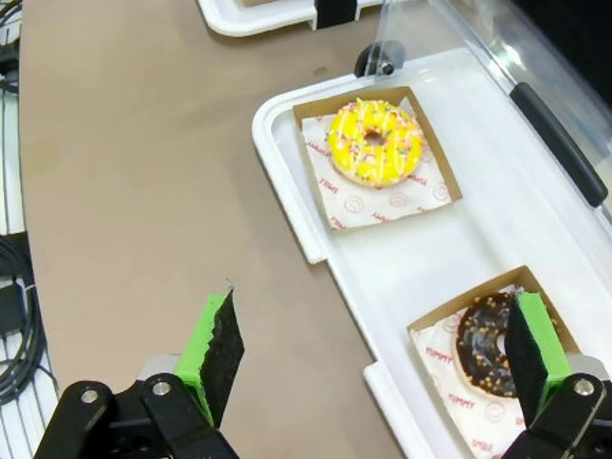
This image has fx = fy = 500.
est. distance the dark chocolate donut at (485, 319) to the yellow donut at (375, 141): 20 centimeters.
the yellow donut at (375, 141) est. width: 9 centimeters.
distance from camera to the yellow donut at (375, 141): 48 centimeters.
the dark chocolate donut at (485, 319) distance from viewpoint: 39 centimeters.
